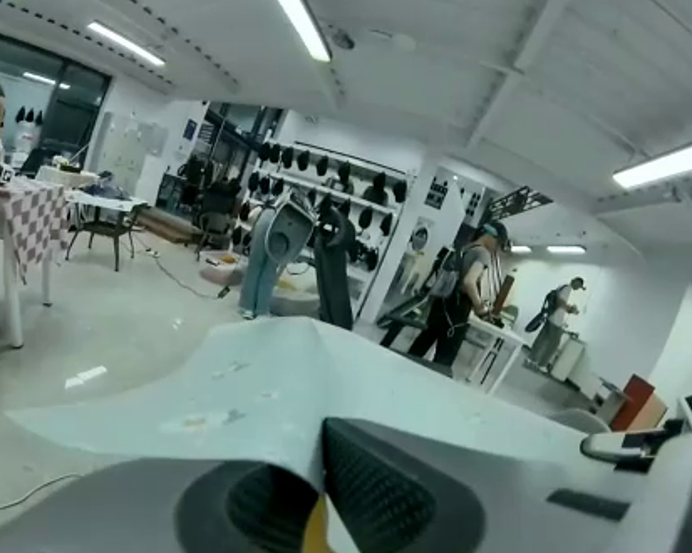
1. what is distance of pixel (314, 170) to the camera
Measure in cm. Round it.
304 cm
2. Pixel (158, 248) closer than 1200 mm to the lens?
no
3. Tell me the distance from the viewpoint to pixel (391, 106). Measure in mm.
3200 mm
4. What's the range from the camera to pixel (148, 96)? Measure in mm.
3508 mm
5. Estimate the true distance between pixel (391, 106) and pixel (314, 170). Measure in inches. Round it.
58 in
